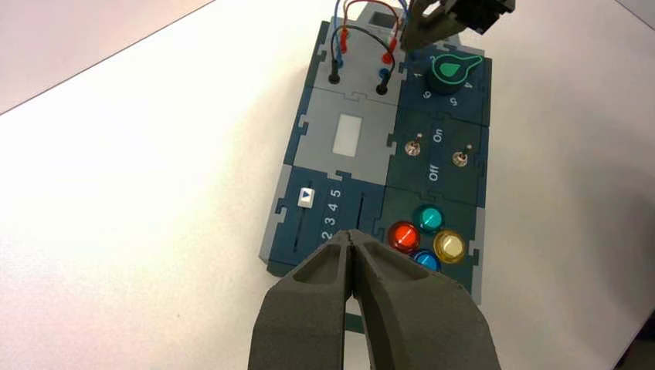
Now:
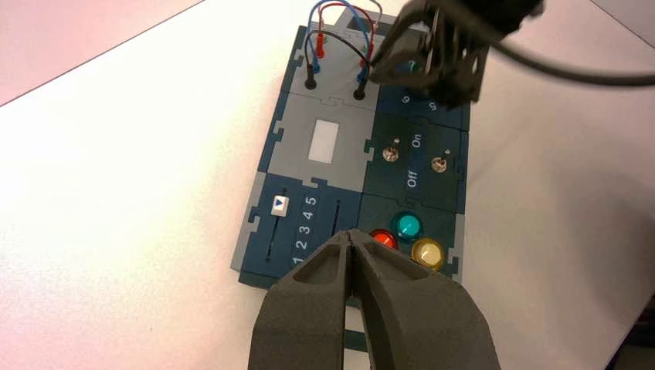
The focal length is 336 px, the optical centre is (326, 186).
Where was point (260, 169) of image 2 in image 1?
[286, 162]
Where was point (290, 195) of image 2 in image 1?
[316, 187]
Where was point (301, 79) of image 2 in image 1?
[325, 73]
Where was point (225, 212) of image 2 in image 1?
[248, 203]
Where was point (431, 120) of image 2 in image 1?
[452, 115]
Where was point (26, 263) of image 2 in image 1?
[59, 250]
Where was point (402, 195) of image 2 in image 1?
[424, 188]
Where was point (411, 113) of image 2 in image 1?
[432, 108]
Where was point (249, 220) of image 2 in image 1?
[276, 211]
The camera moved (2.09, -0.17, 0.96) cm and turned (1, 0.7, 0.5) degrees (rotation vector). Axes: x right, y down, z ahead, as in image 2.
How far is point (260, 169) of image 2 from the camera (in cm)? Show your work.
Match in image 1: (286, 162)
Lens distortion: small
Corrected for the turn = (286, 162) rotated by (-1, -0.7, -0.5) degrees = (282, 168)
Disparity in x = 282 - 260 = 22 px
Pixels from centre = 282 - 326 = -44 px
Depth = (focal length · move right - pixels from centre · move ahead) / disparity = (336 · 2.09 - (-44) · 0.96) / 22 = (702.24 - (-42.24)) / 22 = 744.48 / 22 = 33.8 cm
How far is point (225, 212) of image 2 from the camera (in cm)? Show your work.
Match in image 1: (248, 203)
Lens distortion: small
Corrected for the turn = (248, 203) rotated by (-1, -0.7, -0.5) degrees = (244, 210)
Disparity in x = 244 - 225 = 19 px
Pixels from centre = 244 - 326 = -82 px
Depth = (focal length · move right - pixels from centre · move ahead) / disparity = (336 · 2.09 - (-82) · 0.96) / 19 = (702.24 - (-78.72)) / 19 = 780.96 / 19 = 41.1 cm
